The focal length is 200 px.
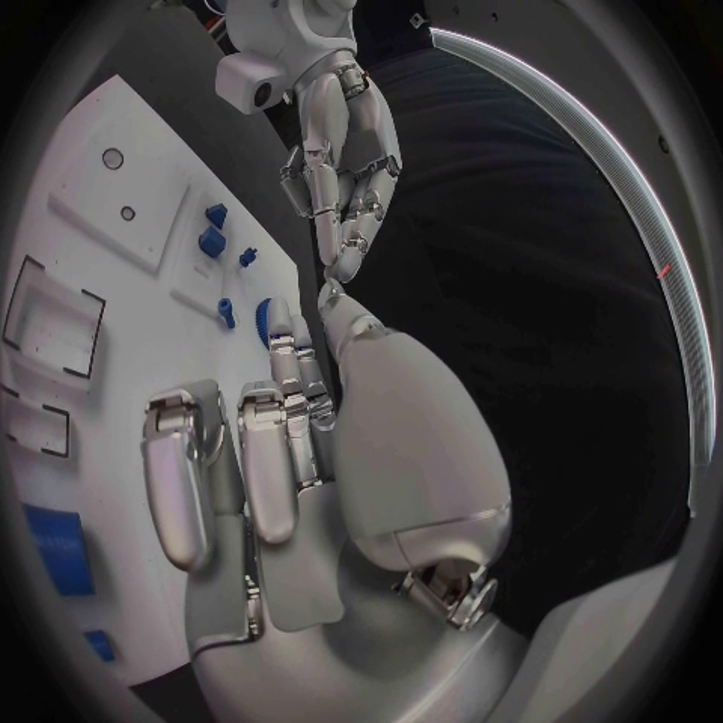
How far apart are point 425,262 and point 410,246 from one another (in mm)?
86

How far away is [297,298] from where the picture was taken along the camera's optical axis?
1.106 feet

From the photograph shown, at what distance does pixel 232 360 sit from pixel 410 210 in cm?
79.0

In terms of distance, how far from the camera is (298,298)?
1.125ft

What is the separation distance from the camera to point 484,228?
1.826 feet

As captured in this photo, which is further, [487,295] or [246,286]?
[487,295]

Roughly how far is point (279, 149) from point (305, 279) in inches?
13.55

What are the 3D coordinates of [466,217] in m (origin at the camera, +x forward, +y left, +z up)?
(0.596, -0.391, 0.412)

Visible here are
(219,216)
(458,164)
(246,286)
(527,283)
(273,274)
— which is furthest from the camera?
(458,164)

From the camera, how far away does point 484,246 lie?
1.771 feet

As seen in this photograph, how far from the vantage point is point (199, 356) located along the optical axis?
0.461 feet

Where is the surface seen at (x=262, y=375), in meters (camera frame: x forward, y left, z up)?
(0.212, 0.106, -0.014)

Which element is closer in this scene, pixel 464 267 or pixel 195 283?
pixel 195 283

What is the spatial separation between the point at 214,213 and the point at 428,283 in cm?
56.9

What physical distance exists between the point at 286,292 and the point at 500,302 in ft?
1.807

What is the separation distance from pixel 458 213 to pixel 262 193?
658mm

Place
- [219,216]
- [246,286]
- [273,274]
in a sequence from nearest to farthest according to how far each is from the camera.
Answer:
[219,216]
[246,286]
[273,274]

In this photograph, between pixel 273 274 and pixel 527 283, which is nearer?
pixel 273 274

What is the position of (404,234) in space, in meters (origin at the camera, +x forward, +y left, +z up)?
(0.681, -0.174, 0.375)

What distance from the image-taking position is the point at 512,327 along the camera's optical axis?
1.475 feet

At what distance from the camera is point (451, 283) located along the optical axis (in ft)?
1.817

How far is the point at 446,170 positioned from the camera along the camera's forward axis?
0.702 m

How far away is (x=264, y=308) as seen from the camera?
225 millimetres
